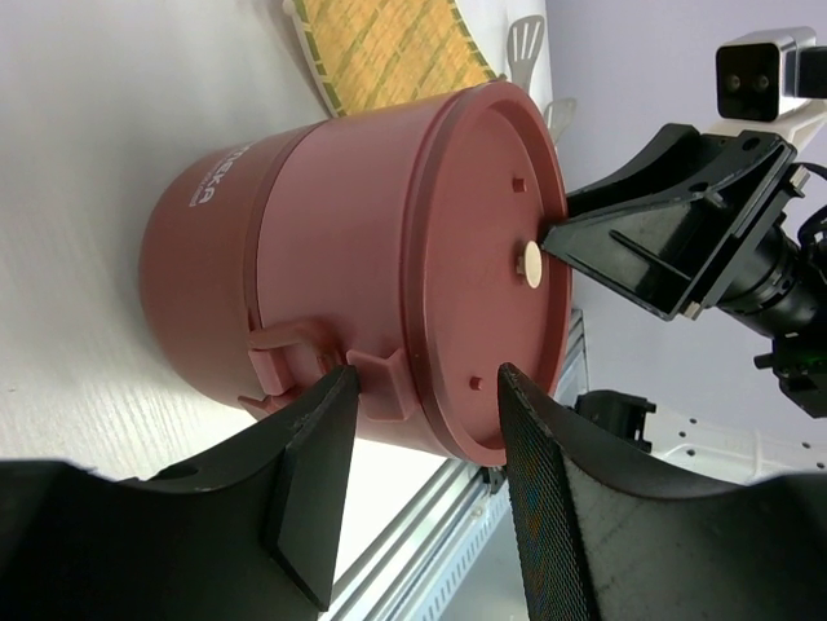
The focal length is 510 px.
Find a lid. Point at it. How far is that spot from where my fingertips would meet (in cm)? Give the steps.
Where the fingertips would meet: at (423, 376), depth ~ 14.9 cm
Lid: at (486, 298), depth ~ 19.5 cm
Forward = object depth - fingertip depth = 19.5 - 14.9 = 4.6 cm
Right of the fingertips ~ 2.5 cm
Down from the fingertips ~ -2.4 cm
Distance = sqrt(forward**2 + right**2 + down**2) = sqrt(4.6**2 + 2.5**2 + (-2.4)**2) = 5.8 cm
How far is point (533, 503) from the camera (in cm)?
10.0
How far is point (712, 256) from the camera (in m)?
0.25
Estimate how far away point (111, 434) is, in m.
0.23
